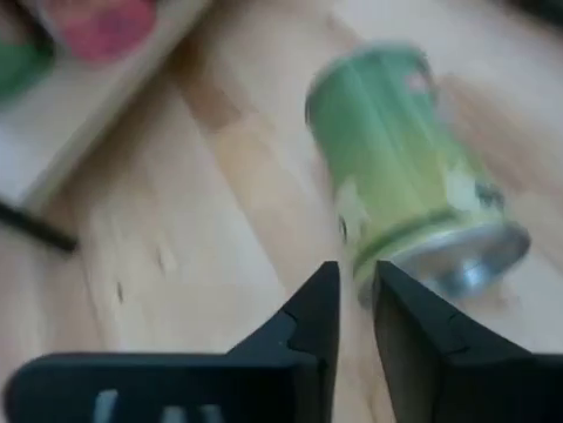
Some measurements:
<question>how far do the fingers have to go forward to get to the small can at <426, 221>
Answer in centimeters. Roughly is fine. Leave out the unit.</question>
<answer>2</answer>
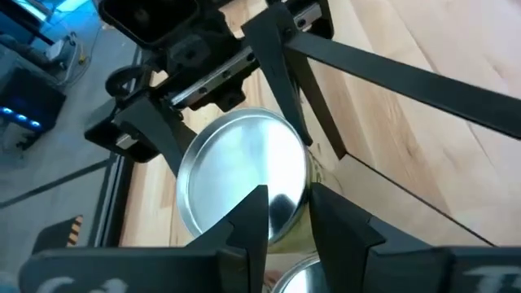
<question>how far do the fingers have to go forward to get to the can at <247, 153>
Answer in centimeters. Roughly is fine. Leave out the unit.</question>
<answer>2</answer>
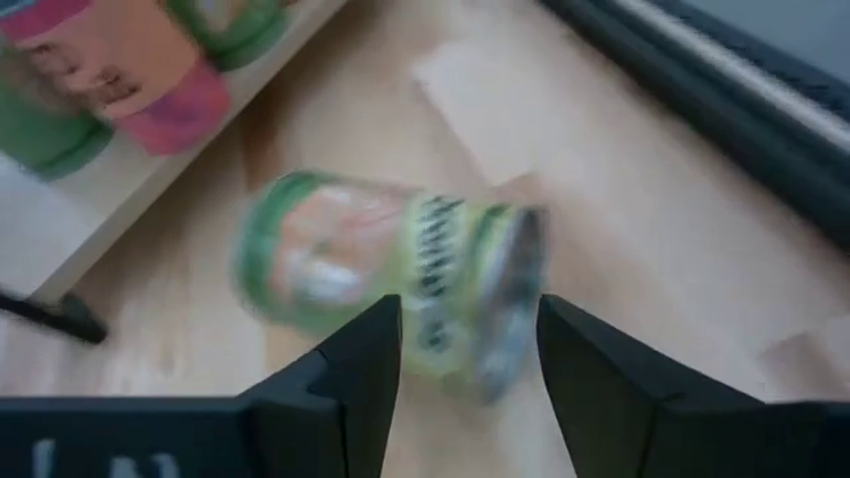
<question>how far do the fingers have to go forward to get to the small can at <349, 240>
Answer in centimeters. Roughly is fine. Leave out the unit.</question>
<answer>3</answer>
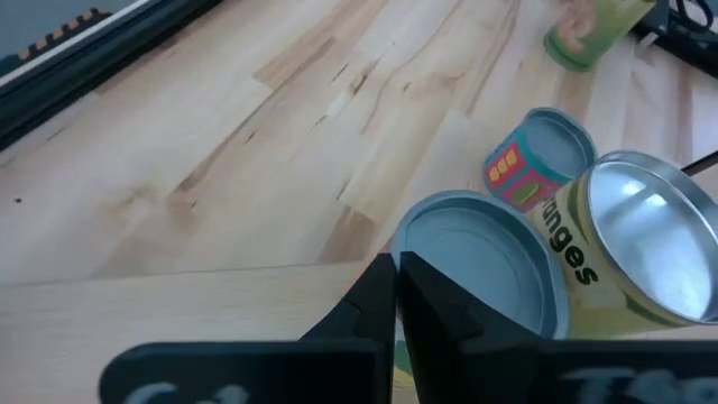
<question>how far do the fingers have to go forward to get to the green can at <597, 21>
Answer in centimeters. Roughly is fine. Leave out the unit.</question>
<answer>32</answer>
